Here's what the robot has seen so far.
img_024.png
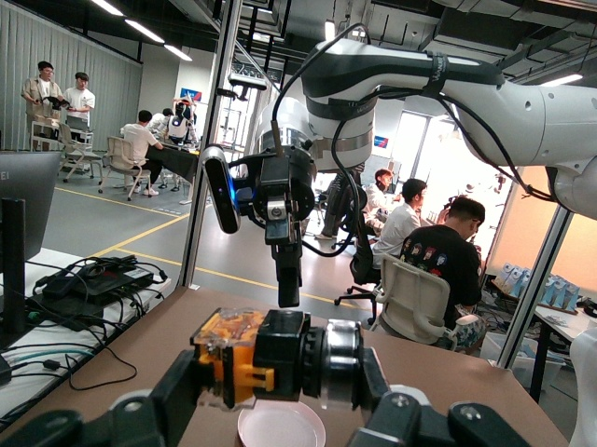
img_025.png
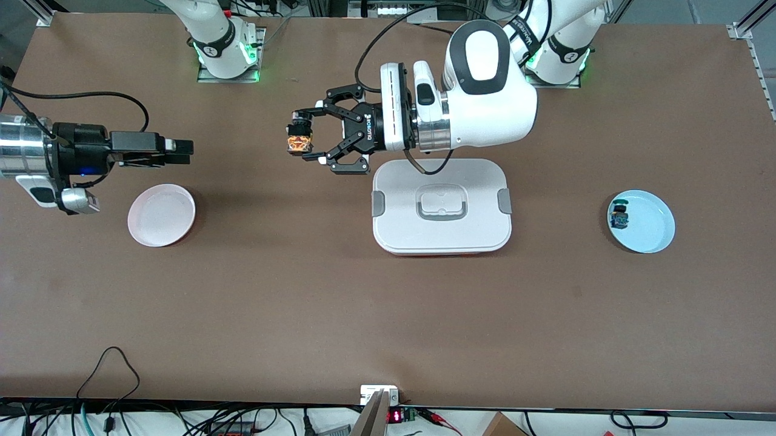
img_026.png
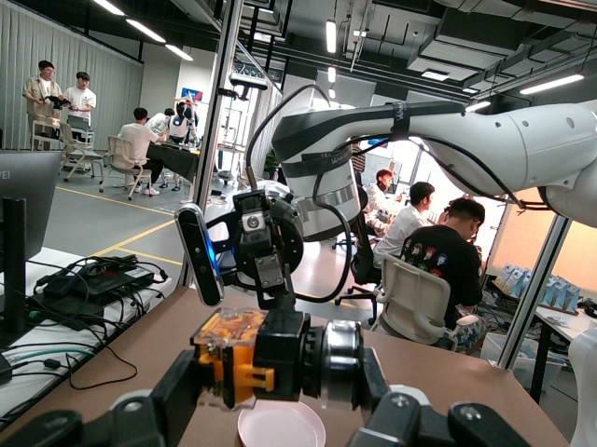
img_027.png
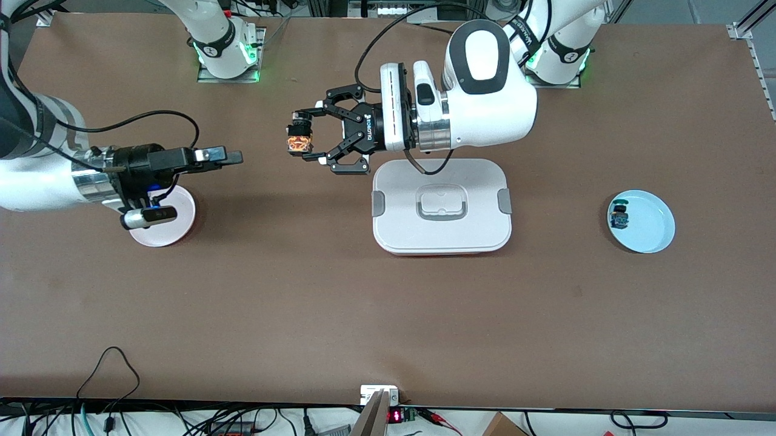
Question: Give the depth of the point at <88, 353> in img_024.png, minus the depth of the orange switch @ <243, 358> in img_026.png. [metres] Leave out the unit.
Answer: 0.718

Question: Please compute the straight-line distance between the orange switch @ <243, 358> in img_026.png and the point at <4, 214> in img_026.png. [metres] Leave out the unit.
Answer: 0.920

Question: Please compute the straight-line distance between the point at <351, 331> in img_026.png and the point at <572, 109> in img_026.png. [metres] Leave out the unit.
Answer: 0.456

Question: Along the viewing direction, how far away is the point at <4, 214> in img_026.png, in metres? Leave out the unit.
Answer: 0.794

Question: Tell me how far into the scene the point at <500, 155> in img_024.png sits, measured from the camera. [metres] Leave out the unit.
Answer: 0.465

